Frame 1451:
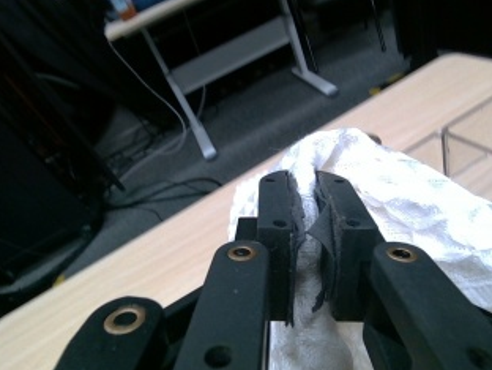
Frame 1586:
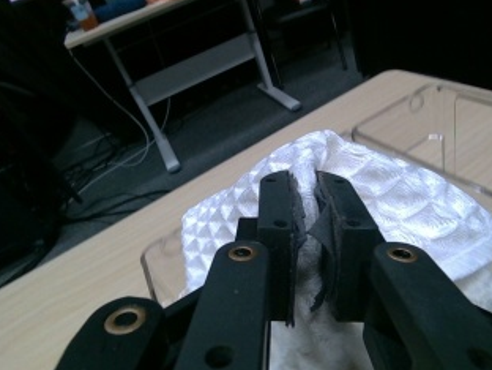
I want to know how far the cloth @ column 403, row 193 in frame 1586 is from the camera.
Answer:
Roughly 0.11 metres.
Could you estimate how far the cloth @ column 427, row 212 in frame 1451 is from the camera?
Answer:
Roughly 0.10 metres.
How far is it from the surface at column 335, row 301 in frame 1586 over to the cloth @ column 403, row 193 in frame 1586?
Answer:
Roughly 0.05 metres.
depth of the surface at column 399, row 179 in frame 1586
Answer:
Roughly 0.12 metres.
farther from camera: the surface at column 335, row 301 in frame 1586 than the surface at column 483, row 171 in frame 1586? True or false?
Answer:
False.
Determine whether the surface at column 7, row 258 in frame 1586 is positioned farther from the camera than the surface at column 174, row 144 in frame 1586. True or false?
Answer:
False.
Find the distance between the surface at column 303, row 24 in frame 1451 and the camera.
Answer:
Roughly 2.04 metres.
